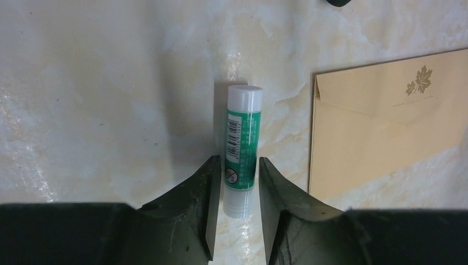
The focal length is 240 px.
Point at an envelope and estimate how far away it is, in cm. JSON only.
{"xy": [391, 106], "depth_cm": 20.3}
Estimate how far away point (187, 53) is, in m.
0.125
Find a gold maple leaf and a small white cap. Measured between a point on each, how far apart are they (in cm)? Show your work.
Gold maple leaf: pixel (423, 74), depth ≈ 20.6 cm
Small white cap: pixel (244, 95), depth ≈ 12.7 cm
Difference across the image ≈ 16.2 cm
Depth difference = 20.6 - 12.7 = 7.9 cm
Total distance = √(difference across the image² + depth difference²) = √(16.2² + 7.9²) = 18.0 cm
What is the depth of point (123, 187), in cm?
13.4
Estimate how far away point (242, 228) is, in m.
0.180
